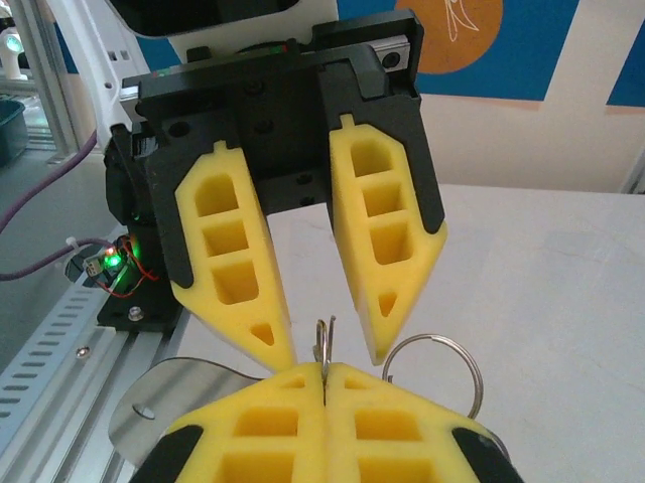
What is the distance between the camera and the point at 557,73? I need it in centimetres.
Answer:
62 cm
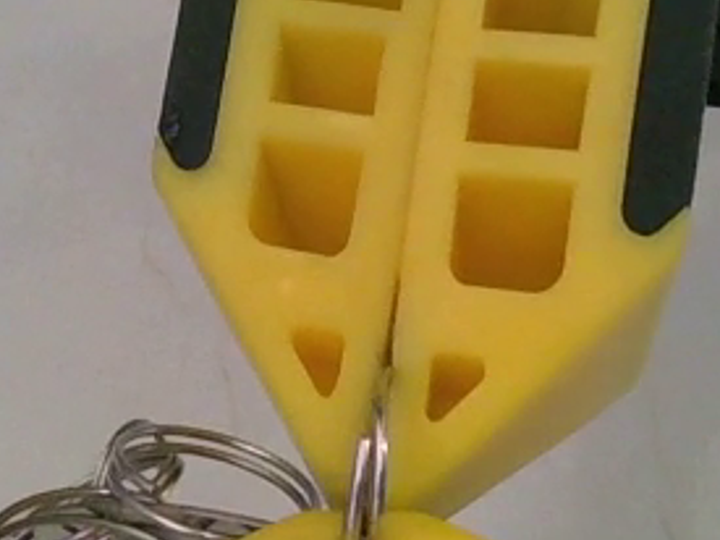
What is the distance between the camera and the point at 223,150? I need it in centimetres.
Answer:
10 cm
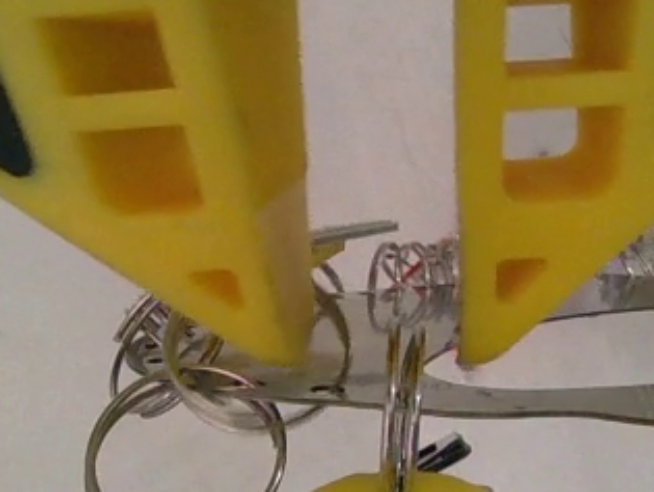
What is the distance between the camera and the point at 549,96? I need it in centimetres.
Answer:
7 cm
